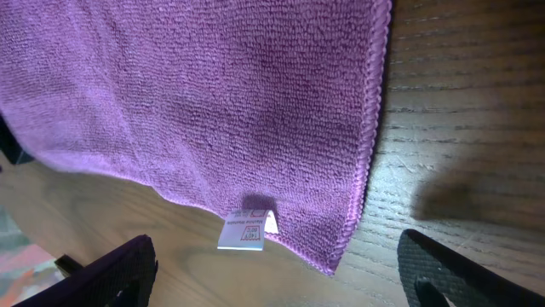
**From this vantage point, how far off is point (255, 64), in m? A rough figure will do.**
0.11 meters

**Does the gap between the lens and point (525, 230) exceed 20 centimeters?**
no

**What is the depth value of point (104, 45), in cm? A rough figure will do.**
15 centimeters

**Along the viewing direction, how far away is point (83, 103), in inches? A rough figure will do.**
7 inches

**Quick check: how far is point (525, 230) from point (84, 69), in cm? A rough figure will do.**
22 centimeters

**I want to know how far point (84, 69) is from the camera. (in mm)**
167 millimeters

